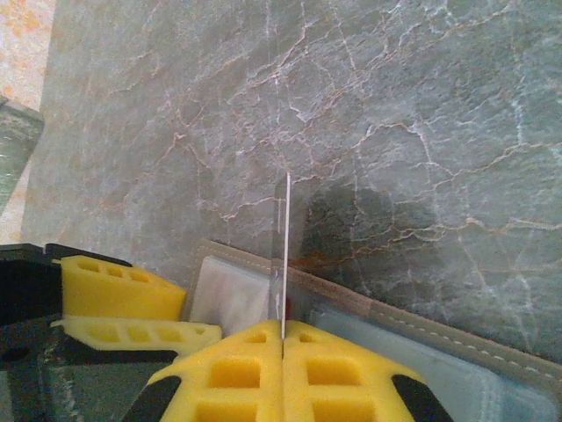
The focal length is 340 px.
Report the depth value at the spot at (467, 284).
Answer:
0.092 m.
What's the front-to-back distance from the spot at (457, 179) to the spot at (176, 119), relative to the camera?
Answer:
0.118 m.
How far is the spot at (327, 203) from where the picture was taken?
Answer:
0.127 m.
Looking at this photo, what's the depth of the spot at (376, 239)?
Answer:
0.112 m.
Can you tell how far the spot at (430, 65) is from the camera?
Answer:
0.105 m.
